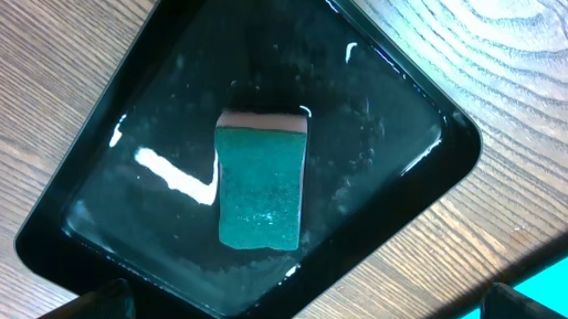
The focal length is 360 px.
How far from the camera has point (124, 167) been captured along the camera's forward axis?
0.261 m

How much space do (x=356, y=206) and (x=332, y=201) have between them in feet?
0.062

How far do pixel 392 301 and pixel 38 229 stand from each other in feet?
0.929

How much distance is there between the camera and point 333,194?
10.22 inches

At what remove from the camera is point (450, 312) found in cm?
30.9

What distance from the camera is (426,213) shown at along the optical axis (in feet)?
0.873

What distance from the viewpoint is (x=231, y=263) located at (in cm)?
29.3

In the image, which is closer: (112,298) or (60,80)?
(112,298)

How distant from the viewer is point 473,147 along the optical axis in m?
0.224

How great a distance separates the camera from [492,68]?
0.218 m

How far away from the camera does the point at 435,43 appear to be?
214 millimetres

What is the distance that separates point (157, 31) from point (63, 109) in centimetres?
9.4

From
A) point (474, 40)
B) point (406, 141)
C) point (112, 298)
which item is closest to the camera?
point (112, 298)

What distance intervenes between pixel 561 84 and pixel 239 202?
0.221 meters

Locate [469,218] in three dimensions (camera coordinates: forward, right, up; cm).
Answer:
(26.5, 14.3, -4.5)

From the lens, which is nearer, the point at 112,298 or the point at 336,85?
the point at 112,298

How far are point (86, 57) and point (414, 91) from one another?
0.678ft

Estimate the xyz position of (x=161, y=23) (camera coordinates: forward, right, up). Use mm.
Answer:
(207, -68, 76)

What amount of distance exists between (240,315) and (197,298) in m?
0.041

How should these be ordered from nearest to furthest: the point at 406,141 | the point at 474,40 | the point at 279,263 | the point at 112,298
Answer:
the point at 112,298
the point at 474,40
the point at 406,141
the point at 279,263

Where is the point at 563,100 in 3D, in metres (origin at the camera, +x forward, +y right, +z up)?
(0.223, 0.183, 0.038)

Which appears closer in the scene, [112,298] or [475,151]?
[112,298]

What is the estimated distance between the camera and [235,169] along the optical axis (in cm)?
22.3
